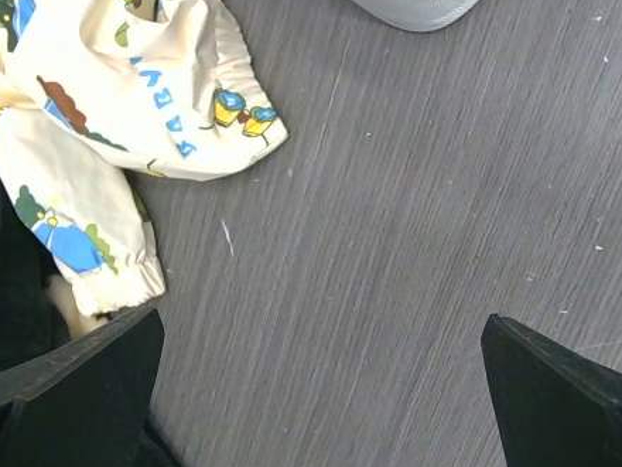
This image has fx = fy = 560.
Comparing pixel x=94, y=299 and pixel x=313, y=58, the smaller distance from the camera belongs to pixel x=313, y=58.
Weighing pixel x=506, y=211 against pixel x=84, y=391 for camera distance, the nearer is pixel x=84, y=391.
From the camera's viewpoint, the closer of pixel x=382, y=21 and pixel x=150, y=290 is pixel x=382, y=21.
